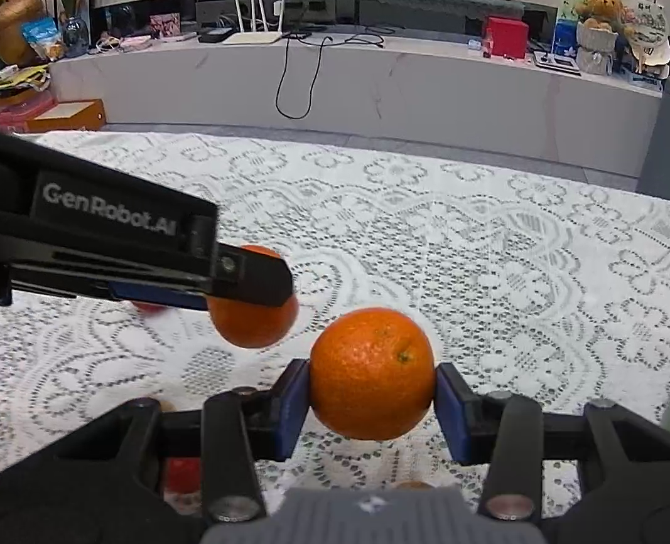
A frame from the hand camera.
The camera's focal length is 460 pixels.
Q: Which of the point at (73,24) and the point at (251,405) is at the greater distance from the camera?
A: That would be the point at (73,24).
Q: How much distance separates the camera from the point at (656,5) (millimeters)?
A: 1158 millimetres or so.
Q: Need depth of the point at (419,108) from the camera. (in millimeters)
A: It's about 1444 millimetres away.
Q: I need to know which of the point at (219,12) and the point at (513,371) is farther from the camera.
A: That's the point at (219,12).
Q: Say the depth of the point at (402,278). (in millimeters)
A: I'd say 321 millimetres.
